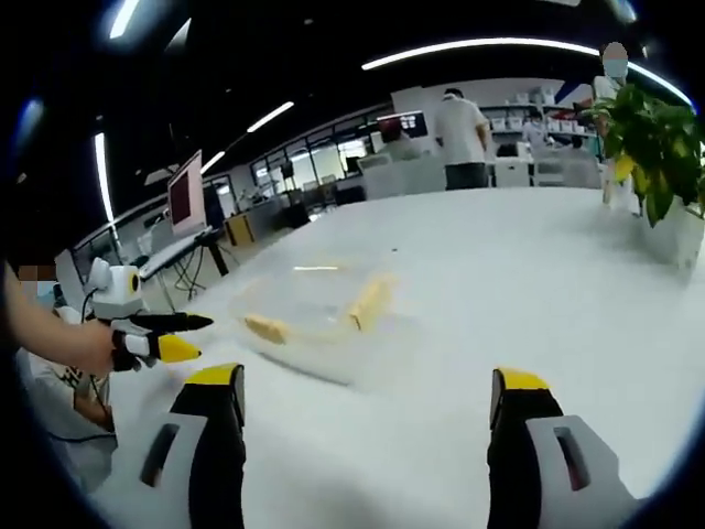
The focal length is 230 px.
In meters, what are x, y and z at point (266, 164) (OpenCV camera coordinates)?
(-2.442, -2.702, 5.276)

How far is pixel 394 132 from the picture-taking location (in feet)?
8.453

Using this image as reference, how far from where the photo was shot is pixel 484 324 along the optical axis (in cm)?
21.9

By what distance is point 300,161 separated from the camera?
519.9cm

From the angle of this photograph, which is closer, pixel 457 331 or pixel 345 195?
pixel 457 331

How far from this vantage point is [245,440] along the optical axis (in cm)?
15.4

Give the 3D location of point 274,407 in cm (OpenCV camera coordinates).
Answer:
(-8.3, 13.4, 18.8)

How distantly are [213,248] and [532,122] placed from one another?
14.686 feet

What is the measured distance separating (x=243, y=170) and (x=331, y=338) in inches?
255.42

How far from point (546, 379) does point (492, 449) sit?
0.453 ft

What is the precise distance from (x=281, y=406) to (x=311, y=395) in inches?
1.27

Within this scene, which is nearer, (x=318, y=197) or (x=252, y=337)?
(x=252, y=337)

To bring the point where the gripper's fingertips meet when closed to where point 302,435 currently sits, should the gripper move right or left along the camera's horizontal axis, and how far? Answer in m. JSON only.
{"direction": "left", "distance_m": 0.060}

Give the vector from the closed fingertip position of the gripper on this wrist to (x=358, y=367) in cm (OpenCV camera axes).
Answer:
(-1.3, 4.2, 9.0)

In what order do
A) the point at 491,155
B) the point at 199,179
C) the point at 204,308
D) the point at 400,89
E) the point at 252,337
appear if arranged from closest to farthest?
the point at 252,337
the point at 204,308
the point at 199,179
the point at 491,155
the point at 400,89

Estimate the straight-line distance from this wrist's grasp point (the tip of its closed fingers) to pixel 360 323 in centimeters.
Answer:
5.5

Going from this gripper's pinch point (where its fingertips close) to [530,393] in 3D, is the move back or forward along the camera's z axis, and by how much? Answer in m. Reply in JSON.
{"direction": "back", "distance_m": 0.062}

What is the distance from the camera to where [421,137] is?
2691 millimetres

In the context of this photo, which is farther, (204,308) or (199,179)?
(199,179)

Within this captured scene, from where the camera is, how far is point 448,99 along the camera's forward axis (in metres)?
1.802

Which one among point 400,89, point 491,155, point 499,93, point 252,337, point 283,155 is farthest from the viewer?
point 283,155

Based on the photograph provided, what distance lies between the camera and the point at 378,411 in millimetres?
167

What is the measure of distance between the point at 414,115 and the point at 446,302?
125.93 inches

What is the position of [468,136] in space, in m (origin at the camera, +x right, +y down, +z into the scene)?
(1.054, -1.299, 1.841)

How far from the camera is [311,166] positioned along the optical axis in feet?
16.947

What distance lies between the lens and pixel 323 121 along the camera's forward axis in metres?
4.801

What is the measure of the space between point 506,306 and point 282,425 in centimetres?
26.4
